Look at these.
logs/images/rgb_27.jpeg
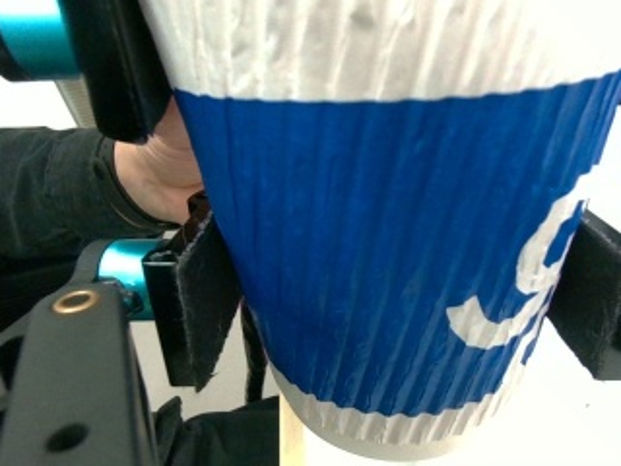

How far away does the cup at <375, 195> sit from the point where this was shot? 0.063 metres.
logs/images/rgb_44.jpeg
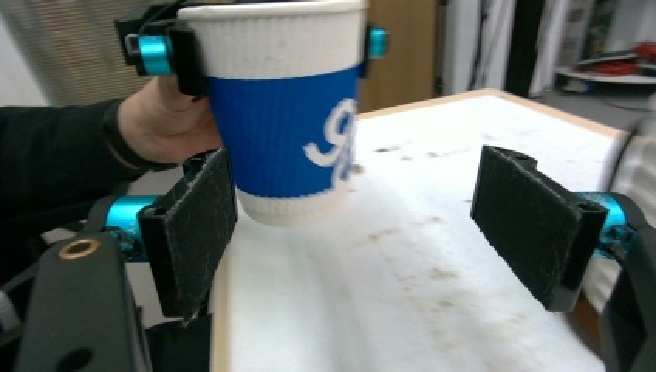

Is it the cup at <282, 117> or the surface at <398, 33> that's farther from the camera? The surface at <398, 33>.
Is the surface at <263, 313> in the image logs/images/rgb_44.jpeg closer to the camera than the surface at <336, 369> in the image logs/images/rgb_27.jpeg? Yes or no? No.
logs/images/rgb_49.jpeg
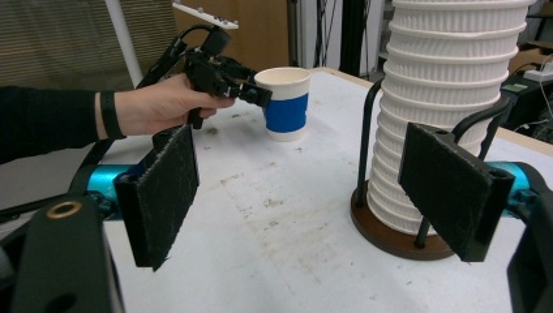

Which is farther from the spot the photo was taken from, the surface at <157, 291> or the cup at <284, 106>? The cup at <284, 106>.
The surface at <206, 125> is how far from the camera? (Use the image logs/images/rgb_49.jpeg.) 0.488 metres.
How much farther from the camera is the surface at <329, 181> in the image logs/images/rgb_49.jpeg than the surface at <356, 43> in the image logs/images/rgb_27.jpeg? 0.288 metres.
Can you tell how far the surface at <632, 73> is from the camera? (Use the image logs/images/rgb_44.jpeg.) 2.356 metres.
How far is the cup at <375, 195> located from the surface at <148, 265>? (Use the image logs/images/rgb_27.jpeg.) 0.041 metres.
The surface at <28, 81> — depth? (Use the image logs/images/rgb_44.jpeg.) 1.939 metres.
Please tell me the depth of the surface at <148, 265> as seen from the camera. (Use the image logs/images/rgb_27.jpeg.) 0.075 metres.
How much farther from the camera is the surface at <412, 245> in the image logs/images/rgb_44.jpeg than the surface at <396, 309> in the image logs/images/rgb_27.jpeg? 0.246 metres.
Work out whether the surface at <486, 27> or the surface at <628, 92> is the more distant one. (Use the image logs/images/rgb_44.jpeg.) The surface at <628, 92>.
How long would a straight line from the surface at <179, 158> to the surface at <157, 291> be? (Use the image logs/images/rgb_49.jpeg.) 0.185 metres.
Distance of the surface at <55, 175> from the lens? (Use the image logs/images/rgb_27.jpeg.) 0.256 metres.
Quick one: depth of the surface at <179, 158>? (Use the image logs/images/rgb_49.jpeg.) 0.092 metres.
